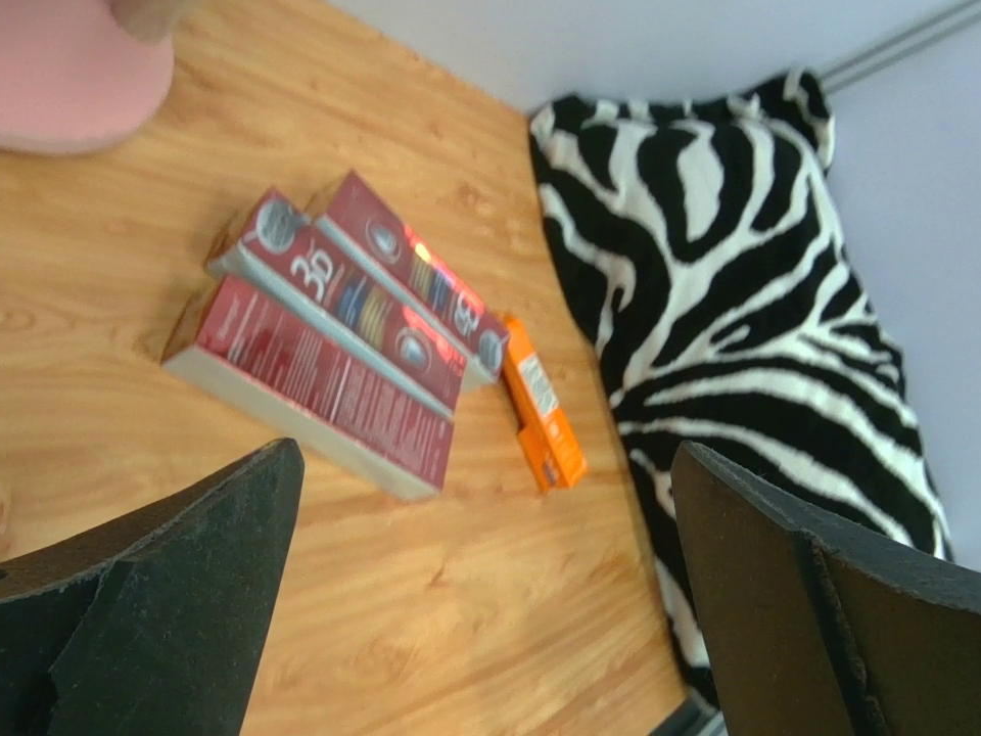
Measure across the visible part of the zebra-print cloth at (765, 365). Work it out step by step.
True size ≈ 33.1 cm
Edges: (612, 410), (883, 332)
Size in pixels = √((883 - 612)² + (410 - 332)²) = 282 px
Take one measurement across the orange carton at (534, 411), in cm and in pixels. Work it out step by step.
True size ≈ 14.1 cm
Edges: (505, 347), (568, 487)
Size in pixels = √((568 - 505)² + (487 - 347)²) = 154 px
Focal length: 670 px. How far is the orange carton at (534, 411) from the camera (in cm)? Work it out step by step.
Distance from the camera = focal length · true size / size in pixels = 670 · 14.1 / 154 = 61.3 cm
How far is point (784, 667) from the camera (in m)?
0.094
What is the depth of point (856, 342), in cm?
74.7
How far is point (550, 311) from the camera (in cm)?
73.2
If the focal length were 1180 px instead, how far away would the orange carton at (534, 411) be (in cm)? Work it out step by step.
Distance from the camera = focal length · true size / size in pixels = 1180 · 14.1 / 154 = 108.0 cm
